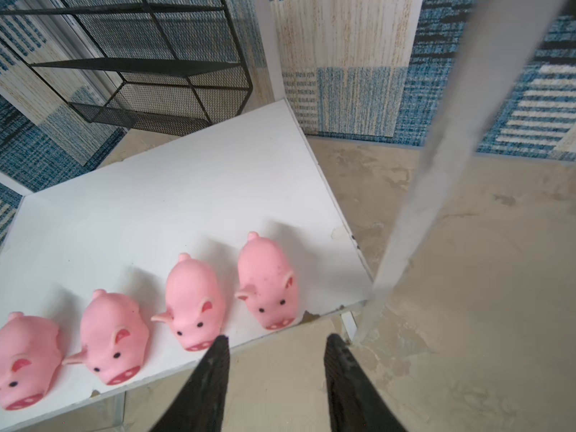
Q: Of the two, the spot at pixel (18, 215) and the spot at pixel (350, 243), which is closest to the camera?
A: spot at pixel (350, 243)
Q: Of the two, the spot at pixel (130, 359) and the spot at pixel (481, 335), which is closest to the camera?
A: spot at pixel (130, 359)
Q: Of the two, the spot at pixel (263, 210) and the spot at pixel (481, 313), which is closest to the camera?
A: spot at pixel (263, 210)
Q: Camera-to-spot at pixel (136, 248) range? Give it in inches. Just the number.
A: 7.2
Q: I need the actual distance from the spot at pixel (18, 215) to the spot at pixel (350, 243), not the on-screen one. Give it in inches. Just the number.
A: 12.4
